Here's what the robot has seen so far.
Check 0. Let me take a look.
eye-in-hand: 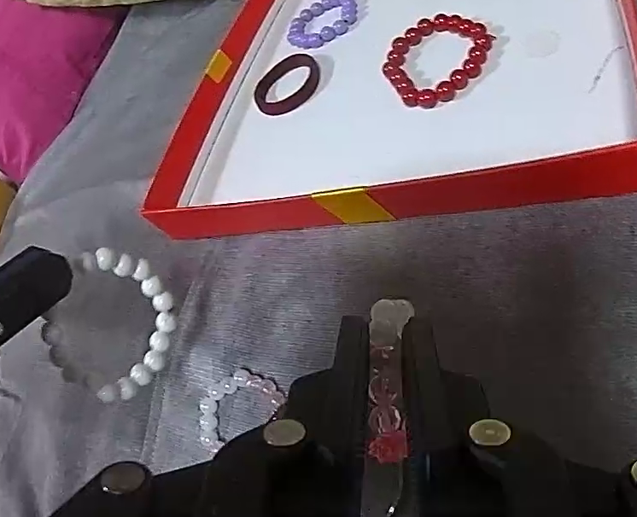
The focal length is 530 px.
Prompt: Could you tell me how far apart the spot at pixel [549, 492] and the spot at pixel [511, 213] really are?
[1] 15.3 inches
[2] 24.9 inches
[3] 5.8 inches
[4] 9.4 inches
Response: [3] 5.8 inches

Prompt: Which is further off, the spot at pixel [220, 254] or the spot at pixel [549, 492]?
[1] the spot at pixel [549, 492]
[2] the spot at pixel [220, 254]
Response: [2] the spot at pixel [220, 254]

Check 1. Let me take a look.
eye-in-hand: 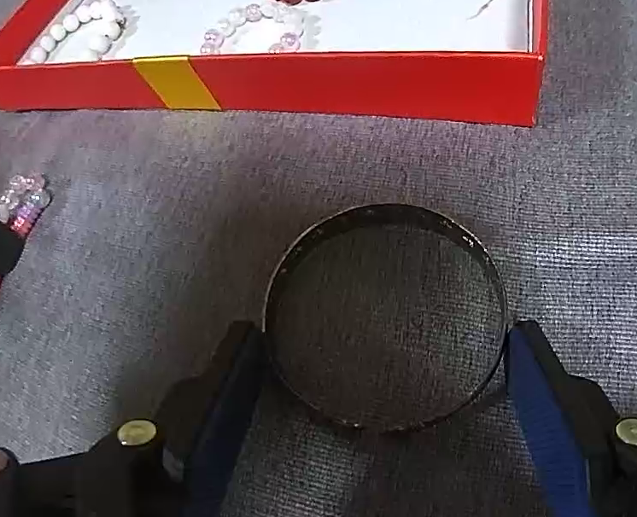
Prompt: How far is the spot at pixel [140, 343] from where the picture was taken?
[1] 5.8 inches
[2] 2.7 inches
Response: [1] 5.8 inches

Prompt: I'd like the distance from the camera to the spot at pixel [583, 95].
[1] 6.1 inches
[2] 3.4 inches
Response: [1] 6.1 inches

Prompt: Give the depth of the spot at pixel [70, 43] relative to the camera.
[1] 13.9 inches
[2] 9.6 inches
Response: [2] 9.6 inches

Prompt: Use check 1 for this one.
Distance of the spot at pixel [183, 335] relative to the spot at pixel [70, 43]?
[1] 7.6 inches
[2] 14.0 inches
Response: [1] 7.6 inches

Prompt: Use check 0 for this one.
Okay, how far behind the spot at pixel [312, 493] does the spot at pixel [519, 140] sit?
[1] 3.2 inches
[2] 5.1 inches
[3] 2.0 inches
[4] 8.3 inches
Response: [2] 5.1 inches

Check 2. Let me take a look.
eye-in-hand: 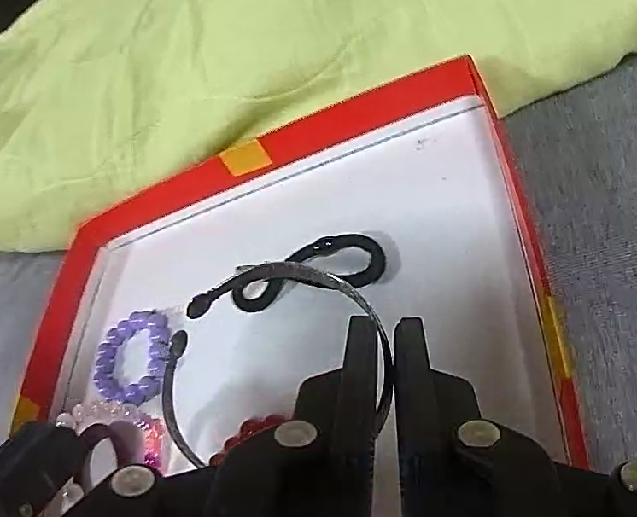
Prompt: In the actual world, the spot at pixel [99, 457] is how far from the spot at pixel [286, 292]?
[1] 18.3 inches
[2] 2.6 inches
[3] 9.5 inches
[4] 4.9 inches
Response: [4] 4.9 inches

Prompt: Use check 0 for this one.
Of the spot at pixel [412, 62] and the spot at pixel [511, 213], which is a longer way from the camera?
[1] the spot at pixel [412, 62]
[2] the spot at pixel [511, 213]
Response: [1] the spot at pixel [412, 62]

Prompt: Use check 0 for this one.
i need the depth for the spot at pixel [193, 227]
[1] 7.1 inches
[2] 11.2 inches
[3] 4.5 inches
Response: [2] 11.2 inches

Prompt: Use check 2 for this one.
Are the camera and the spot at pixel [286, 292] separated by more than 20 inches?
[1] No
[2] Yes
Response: [1] No

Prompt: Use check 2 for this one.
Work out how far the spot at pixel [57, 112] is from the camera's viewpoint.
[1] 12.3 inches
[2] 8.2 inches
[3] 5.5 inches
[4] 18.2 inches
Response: [1] 12.3 inches

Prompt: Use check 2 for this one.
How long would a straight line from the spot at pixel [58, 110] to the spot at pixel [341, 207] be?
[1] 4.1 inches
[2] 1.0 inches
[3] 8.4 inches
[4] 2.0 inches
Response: [3] 8.4 inches

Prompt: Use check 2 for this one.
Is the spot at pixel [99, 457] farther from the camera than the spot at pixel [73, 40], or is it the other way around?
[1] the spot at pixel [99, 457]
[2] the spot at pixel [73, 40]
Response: [2] the spot at pixel [73, 40]

